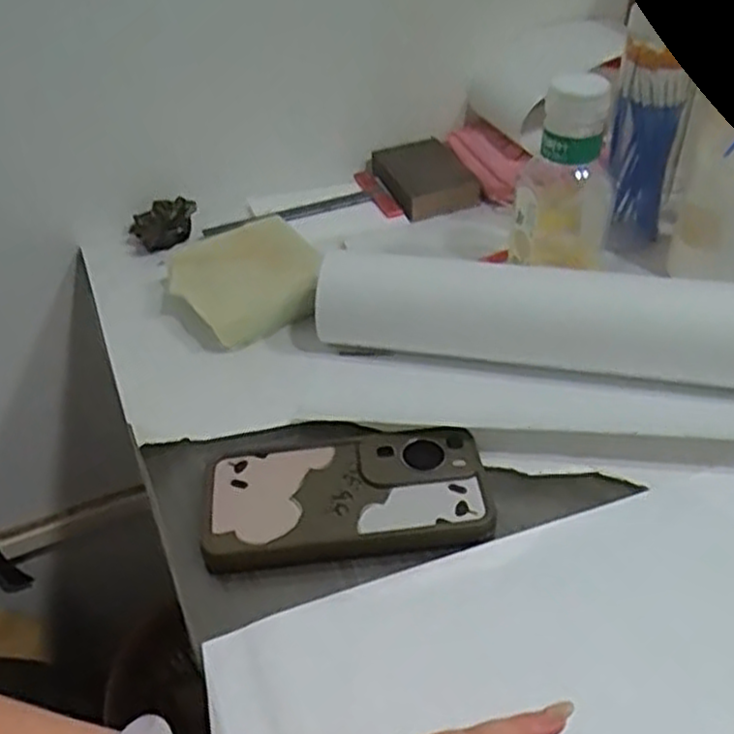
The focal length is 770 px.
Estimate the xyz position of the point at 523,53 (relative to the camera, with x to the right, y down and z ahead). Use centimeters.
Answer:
(15.1, -30.3, 74.5)

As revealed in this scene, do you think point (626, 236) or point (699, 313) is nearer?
point (699, 313)

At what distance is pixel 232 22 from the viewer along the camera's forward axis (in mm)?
514

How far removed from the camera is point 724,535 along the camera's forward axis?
42.6 centimetres

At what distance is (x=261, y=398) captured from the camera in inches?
21.15

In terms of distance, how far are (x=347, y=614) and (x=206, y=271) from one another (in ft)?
0.94

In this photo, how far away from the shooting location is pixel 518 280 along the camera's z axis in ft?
1.67

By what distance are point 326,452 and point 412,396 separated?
94 millimetres

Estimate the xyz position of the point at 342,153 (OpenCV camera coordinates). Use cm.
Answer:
(-2.3, -19.9, 71.7)

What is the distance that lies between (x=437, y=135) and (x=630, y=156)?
0.22 meters

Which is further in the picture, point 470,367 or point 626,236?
point 626,236

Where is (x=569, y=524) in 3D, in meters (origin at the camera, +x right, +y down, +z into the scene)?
(0.113, 0.087, 0.428)

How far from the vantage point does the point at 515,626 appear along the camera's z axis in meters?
0.40

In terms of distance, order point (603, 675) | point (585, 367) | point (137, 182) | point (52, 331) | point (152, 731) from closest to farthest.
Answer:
point (152, 731)
point (603, 675)
point (585, 367)
point (137, 182)
point (52, 331)

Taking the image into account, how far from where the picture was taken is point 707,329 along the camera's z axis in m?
0.49

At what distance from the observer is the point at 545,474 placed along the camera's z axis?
1.517 feet

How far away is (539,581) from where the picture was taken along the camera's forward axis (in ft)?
1.34

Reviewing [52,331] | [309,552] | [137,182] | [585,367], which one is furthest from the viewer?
[52,331]

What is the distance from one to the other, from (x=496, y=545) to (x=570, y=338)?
16.8 centimetres

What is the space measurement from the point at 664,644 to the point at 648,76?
382mm

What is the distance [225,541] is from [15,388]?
1.480ft

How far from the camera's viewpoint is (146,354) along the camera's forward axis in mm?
576

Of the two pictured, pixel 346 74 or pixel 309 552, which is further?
pixel 346 74
